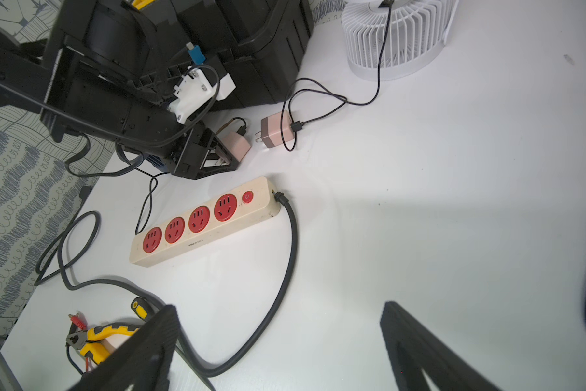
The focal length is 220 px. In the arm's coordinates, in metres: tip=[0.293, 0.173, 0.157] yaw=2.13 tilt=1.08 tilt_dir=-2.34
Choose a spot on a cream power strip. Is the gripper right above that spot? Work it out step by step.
Cream power strip: at (205, 221)
Where the gripper would land: (343, 329)
Offset right in the image ≈ -0.164 m
Offset up in the image ≈ 0.121 m
Image right, in the arm's axes = (cos(yaw), sin(yaw)) = (cos(2.13), sin(2.13)) = (-0.531, 0.848)
Image up, in the arm's axes = (-sin(yaw), cos(yaw)) = (-0.848, -0.531)
Move = offset right * image right + offset up * image up = -0.164 * (-0.531, 0.848) + 0.121 * (-0.848, -0.531) = (-0.016, -0.203) m
Goal = tip + move = (0.293, 0.173) + (-0.016, -0.203) = (0.277, -0.030) m
Distance to move = sqrt((-0.016)^2 + (-0.203)^2) = 0.204 m
Lined up (within 0.02 m)? 0.204 >= 0.02, so no
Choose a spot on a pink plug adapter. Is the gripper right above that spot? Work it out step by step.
Pink plug adapter: at (237, 147)
Where the gripper would land: (343, 329)
Offset right in the image ≈ -0.129 m
Offset up in the image ≈ 0.244 m
Image right, in the arm's axes = (cos(yaw), sin(yaw)) = (cos(2.13), sin(2.13)) = (-0.531, 0.848)
Image up, in the arm's axes = (-sin(yaw), cos(yaw)) = (-0.848, -0.531)
Move = offset right * image right + offset up * image up = -0.129 * (-0.531, 0.848) + 0.244 * (-0.848, -0.531) = (-0.138, -0.239) m
Goal = tip + move = (0.293, 0.173) + (-0.138, -0.239) = (0.155, -0.066) m
Distance to move = sqrt((-0.138)^2 + (-0.239)^2) = 0.276 m
Lined up (within 0.02 m)? 0.276 >= 0.02, so no
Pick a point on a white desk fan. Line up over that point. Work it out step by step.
White desk fan: at (398, 37)
Where the gripper would land: (343, 329)
Offset right in the image ≈ 0.122 m
Offset up in the image ≈ 0.286 m
Image right, in the arm's axes = (cos(yaw), sin(yaw)) = (cos(2.13), sin(2.13)) = (-0.531, 0.848)
Image up, in the arm's axes = (-sin(yaw), cos(yaw)) = (-0.848, -0.531)
Move = offset right * image right + offset up * image up = 0.122 * (-0.531, 0.848) + 0.286 * (-0.848, -0.531) = (-0.307, -0.048) m
Goal = tip + move = (0.293, 0.173) + (-0.307, -0.048) = (-0.014, 0.125) m
Distance to move = sqrt((-0.307)^2 + (-0.048)^2) = 0.311 m
Lined up to begin with (within 0.02 m)? 0.311 >= 0.02, so no
